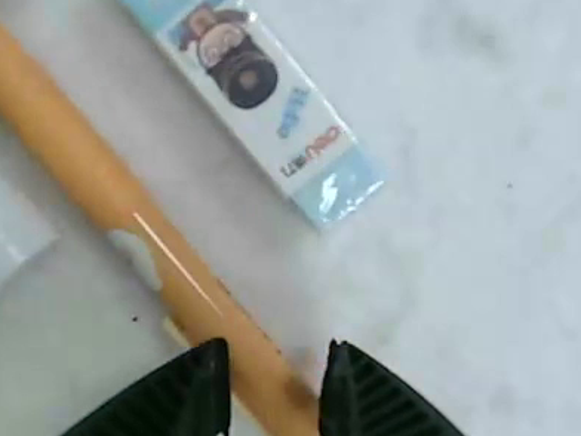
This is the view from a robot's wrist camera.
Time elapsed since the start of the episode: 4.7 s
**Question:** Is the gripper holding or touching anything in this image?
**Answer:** The gripper's black jaws are positioned around the end of a long cylindrical object, but it is not clear whether they are touching it.

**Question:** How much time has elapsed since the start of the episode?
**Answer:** The time elapsed since the start of the episode is 4.7 seconds.

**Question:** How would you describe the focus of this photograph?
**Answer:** The image is rather soft and slightly blurred, so fine details are not sharp.

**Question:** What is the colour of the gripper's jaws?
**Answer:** Black

**Question:** How far off is the spot at (52, 135) from whoever took this picture?
**Answer:** Around 12.7 cm

